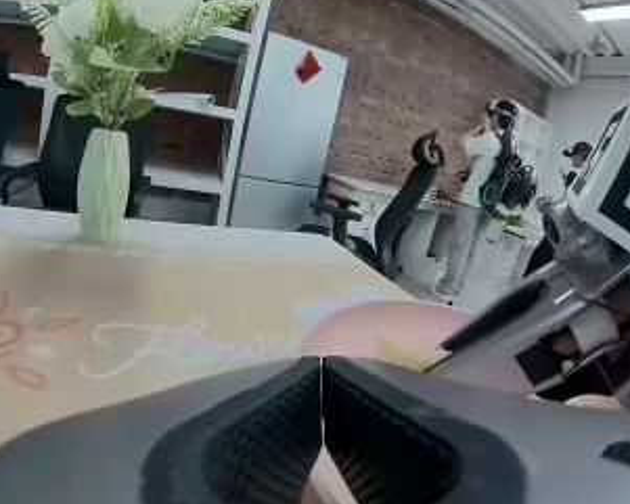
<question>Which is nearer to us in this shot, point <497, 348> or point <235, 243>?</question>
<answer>point <497, 348></answer>
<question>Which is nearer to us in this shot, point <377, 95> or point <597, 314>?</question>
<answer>point <597, 314></answer>
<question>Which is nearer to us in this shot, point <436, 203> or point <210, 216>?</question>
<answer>point <210, 216></answer>
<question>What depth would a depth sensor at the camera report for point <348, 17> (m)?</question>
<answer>2.13 m</answer>
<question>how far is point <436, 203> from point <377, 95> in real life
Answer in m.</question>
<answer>1.07 m</answer>
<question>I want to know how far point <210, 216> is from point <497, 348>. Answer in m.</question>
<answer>2.03 m</answer>
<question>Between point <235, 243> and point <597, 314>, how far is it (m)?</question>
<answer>0.39 m</answer>
